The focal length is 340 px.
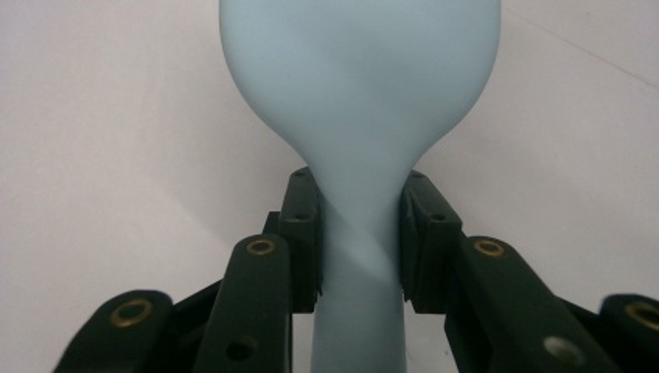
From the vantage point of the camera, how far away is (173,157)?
17.7 cm

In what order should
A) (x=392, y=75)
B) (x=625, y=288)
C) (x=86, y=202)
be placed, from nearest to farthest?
(x=392, y=75) < (x=625, y=288) < (x=86, y=202)

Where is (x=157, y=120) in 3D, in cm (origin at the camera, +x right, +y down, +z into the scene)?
(-9.3, -3.6, 18.2)

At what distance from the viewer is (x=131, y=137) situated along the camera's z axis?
181 mm

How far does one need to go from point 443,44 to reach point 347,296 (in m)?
0.07

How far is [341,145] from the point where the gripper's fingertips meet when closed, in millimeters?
32

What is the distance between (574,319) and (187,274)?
154mm

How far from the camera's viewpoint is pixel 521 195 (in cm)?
16.4

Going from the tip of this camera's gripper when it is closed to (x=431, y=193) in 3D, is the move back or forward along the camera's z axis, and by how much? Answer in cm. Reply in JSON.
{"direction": "back", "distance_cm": 2.3}

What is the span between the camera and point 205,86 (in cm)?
18.7

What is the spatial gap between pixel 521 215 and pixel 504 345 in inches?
5.14

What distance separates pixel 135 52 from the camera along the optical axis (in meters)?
0.19

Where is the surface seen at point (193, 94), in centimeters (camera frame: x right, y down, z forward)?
(-7.4, -5.2, 18.6)

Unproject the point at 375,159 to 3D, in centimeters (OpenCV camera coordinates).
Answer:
(1.2, -0.7, 8.9)

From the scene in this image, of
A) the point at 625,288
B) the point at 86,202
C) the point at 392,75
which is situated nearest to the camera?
the point at 392,75

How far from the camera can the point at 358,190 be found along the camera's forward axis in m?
0.09

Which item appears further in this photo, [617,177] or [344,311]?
[617,177]

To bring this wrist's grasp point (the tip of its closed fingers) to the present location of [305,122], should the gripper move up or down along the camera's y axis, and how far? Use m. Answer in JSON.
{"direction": "up", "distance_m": 0.025}

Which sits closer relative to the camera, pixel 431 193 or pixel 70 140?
pixel 431 193

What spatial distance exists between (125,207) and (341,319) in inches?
5.33

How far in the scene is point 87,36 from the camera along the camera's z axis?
7.81 inches

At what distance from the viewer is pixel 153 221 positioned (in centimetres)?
16.8

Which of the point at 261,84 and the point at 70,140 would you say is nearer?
the point at 261,84

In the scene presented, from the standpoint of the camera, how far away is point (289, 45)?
0.08 metres

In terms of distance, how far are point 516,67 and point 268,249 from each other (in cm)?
17.7

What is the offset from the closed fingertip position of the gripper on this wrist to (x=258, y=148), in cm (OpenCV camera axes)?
(-4.5, -2.9, 6.4)
